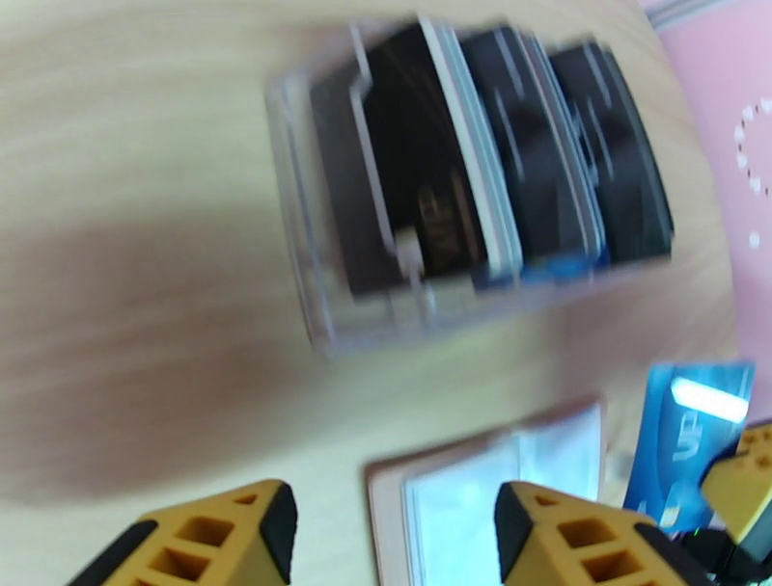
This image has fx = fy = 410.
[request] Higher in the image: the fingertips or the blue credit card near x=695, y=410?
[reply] the blue credit card near x=695, y=410
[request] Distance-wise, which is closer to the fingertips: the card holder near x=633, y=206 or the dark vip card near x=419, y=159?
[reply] the dark vip card
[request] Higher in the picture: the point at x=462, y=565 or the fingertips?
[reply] the fingertips
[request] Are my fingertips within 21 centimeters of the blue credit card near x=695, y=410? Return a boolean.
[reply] true
